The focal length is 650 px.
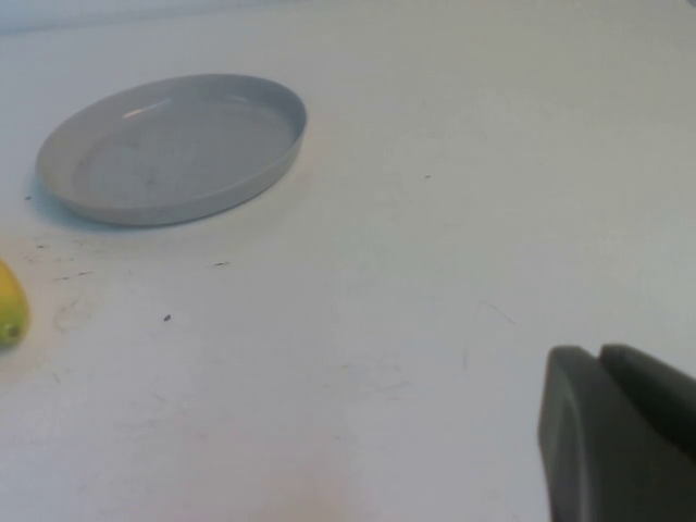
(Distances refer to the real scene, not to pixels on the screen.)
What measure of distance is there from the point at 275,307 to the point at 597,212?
19.7cm

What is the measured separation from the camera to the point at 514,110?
482 mm

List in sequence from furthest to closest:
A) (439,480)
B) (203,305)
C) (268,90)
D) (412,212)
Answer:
(268,90), (412,212), (203,305), (439,480)

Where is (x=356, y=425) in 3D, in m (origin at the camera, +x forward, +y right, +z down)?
(0.279, 0.007, 0.067)

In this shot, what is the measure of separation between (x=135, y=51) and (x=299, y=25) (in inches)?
6.01

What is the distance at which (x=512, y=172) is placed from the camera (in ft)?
1.379

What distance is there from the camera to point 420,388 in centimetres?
29.3

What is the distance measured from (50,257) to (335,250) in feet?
0.530

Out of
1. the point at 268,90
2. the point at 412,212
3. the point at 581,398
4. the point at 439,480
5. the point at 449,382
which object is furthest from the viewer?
the point at 268,90

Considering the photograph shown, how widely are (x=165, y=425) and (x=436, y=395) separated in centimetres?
11.9

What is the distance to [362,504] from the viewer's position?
25.3 centimetres

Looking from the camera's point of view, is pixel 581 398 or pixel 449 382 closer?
pixel 581 398

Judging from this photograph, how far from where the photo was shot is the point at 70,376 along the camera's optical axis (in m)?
0.307

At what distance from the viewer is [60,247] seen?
38.1cm

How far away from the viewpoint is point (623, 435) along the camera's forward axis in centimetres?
8.4

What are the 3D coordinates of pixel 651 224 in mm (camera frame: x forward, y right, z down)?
(375, 178, -25)

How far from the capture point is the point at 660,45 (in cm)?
55.8

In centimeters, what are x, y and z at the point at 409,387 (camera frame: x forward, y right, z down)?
(29.3, 3.2, 5.4)

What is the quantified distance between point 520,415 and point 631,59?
0.385 m

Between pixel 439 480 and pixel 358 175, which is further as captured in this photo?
pixel 358 175

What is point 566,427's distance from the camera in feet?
0.347

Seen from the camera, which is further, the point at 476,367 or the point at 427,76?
the point at 427,76

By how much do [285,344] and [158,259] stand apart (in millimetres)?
102
